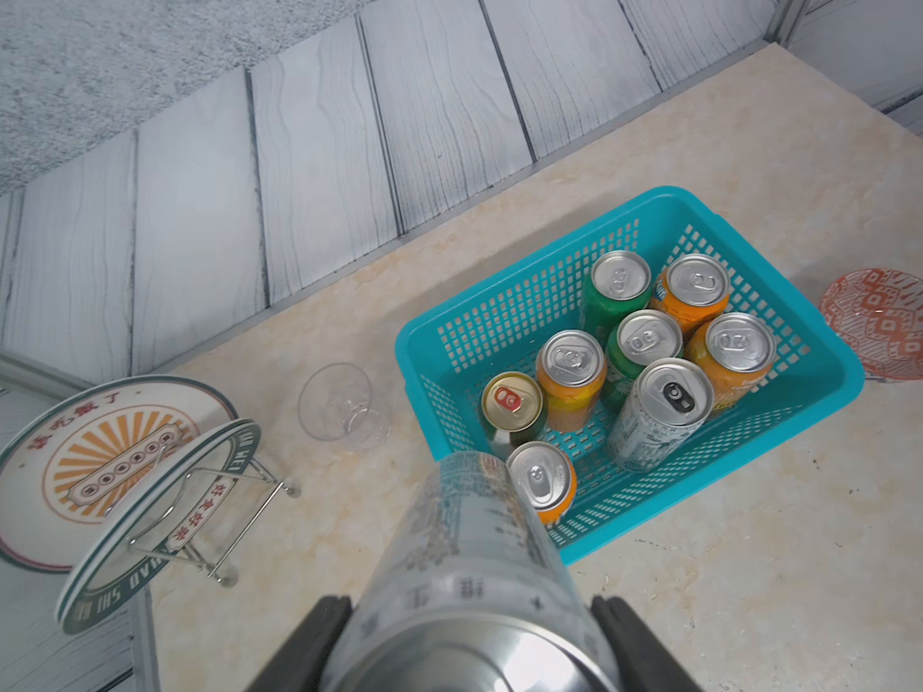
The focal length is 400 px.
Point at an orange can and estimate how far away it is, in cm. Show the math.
Pixel: (693, 287)
Opposite edges: (671, 316), (718, 262)
Apparent size = √((718 − 671)² + (316 − 262)²) = 72 px
Real size ≈ 6.3 cm
Distance = focal length × real size ÷ apparent size = 400 × 6.3 ÷ 72 = 35.0 cm
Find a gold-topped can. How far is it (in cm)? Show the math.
Pixel: (514, 412)
Opposite edges: (482, 423), (545, 401)
Apparent size = √((545 − 482)² + (423 − 401)²) = 67 px
Real size ≈ 5.8 cm
Distance = focal length × real size ÷ apparent size = 400 × 5.8 ÷ 67 = 34.6 cm
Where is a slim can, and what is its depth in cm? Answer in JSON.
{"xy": [666, 409], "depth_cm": 29.5}
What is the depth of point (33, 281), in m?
0.455
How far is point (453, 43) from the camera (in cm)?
46.1
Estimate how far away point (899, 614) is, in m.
0.345
